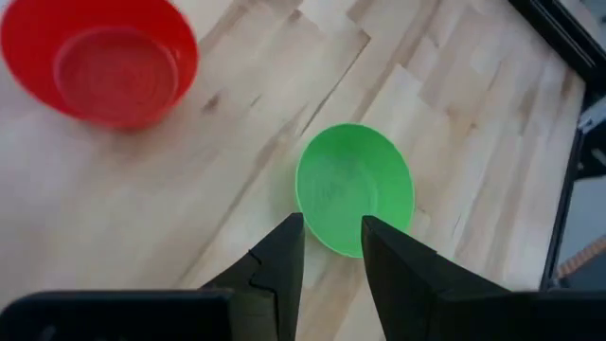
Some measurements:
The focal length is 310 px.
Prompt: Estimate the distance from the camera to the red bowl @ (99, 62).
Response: 25.3 cm.

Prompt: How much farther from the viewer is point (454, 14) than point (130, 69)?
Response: 20.2 cm.

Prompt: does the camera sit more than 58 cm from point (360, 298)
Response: Nope.

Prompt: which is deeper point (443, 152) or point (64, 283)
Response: Point (443, 152).

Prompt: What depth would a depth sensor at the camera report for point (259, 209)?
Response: 28.3 cm.

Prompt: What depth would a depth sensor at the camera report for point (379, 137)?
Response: 29.7 cm.

